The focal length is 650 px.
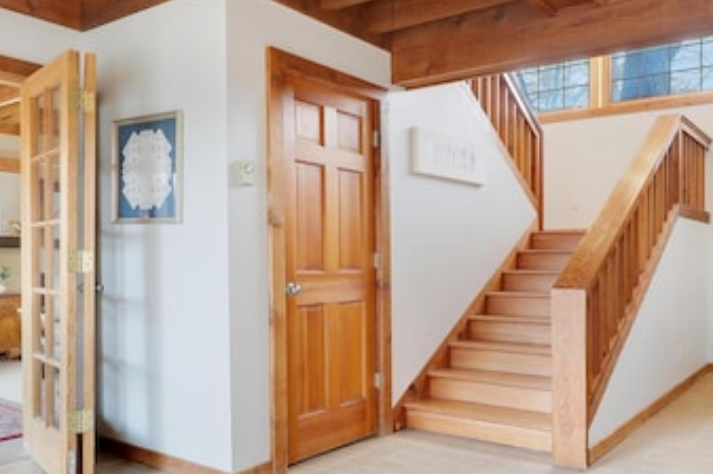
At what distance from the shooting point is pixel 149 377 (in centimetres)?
361

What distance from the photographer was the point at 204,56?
3.38 meters

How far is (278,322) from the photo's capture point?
11.3 feet

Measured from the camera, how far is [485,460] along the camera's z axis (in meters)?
3.57

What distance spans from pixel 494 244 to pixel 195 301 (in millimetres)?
2813

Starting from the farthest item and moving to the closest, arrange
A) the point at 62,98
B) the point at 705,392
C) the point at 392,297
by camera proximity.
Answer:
1. the point at 705,392
2. the point at 392,297
3. the point at 62,98

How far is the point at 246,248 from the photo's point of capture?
3317mm

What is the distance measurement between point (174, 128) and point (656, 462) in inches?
125

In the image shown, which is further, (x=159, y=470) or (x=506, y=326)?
(x=506, y=326)

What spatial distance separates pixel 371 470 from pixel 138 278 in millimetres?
1645

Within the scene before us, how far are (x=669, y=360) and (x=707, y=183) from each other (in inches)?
88.2

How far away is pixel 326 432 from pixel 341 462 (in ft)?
0.73

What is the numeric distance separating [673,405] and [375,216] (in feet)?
9.02

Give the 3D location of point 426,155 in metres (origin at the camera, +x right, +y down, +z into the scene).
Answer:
(0.50, -0.56, 4.51)

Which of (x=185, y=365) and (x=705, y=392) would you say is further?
(x=705, y=392)

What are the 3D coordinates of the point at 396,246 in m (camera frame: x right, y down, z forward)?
(0.28, 0.07, 4.29)

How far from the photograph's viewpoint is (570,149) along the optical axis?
6981 millimetres

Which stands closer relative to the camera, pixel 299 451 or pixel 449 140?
pixel 299 451

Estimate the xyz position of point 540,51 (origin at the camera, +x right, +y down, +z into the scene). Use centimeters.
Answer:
(104, -103, 362)

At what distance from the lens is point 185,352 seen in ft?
11.2

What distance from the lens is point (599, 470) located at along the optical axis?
10.9 feet

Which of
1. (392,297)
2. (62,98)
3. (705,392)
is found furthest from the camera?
(705,392)

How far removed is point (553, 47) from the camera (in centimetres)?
357
